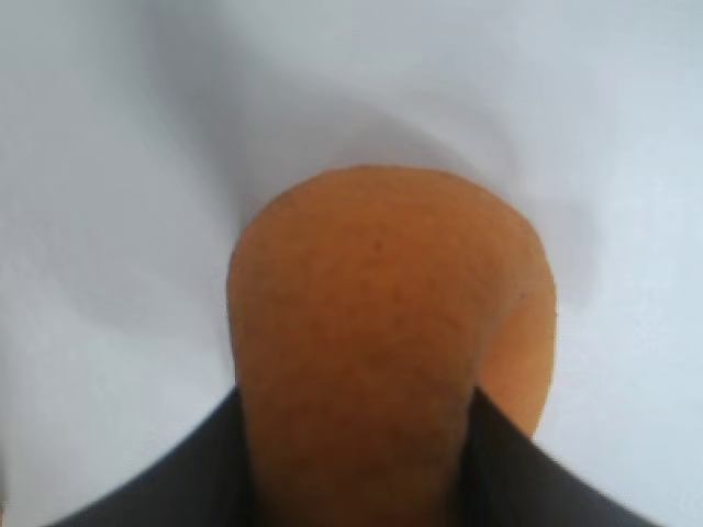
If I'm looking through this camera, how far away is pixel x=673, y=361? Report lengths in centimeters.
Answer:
~14 cm
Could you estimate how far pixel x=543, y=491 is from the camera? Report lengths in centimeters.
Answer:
~7 cm
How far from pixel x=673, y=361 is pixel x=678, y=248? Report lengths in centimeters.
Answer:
~3 cm
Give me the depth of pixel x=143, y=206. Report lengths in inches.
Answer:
~5 in
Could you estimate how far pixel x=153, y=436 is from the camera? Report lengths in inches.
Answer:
~6 in
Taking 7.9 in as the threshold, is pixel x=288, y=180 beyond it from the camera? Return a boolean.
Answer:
false
